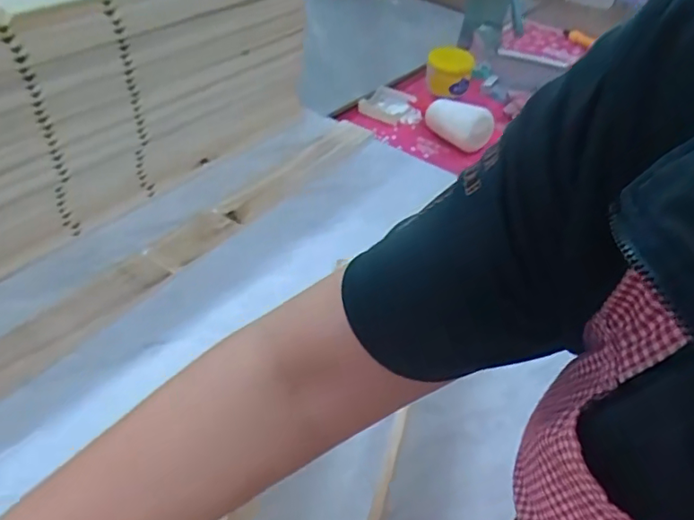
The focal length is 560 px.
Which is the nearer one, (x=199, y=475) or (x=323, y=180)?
(x=199, y=475)

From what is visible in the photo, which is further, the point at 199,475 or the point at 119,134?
the point at 119,134

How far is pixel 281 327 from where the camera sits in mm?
289

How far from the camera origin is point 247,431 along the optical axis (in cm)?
27.8

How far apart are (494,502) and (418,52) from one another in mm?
1209

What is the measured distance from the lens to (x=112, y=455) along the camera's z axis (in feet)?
0.909

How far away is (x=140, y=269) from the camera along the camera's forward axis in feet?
1.892

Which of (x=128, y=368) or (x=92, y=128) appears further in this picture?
(x=92, y=128)

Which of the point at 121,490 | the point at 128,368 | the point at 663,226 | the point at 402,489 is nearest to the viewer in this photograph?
the point at 663,226

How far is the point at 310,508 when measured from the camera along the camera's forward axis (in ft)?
1.306

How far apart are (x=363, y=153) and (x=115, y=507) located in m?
0.597

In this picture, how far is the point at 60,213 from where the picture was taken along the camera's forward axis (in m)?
0.592

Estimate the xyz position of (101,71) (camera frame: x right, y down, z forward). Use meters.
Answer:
(-0.244, -0.188, 0.556)

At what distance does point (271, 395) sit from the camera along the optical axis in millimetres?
277

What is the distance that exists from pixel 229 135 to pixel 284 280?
0.801ft

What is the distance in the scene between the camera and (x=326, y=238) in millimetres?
655

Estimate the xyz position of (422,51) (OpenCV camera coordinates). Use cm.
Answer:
(19.2, -52.8, 141.6)

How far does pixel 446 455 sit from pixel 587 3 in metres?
1.284

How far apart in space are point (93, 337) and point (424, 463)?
31.6 centimetres

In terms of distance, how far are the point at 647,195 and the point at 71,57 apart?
523 millimetres

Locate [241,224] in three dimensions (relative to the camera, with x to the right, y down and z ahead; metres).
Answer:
(-0.121, -0.041, 0.643)

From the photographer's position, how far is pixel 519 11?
3.132ft

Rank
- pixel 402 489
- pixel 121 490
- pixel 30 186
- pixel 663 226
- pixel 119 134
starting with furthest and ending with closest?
pixel 119 134 > pixel 30 186 > pixel 402 489 > pixel 121 490 > pixel 663 226
